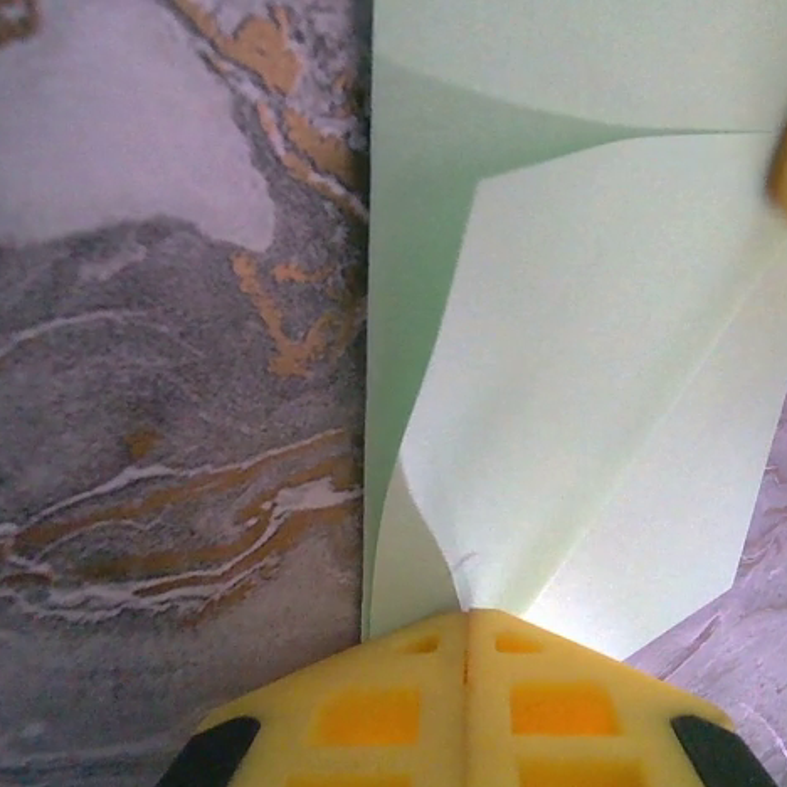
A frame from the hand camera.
The lateral shift required before the jaws line up with the paper located at <597, 401> is 1.9 cm to the right.
The paper located at <597, 401> appears at a camera distance of 9.3 cm.
According to the wrist camera, the paper located at <597, 401> sits relative to the claw's center line at 3.1 cm up.
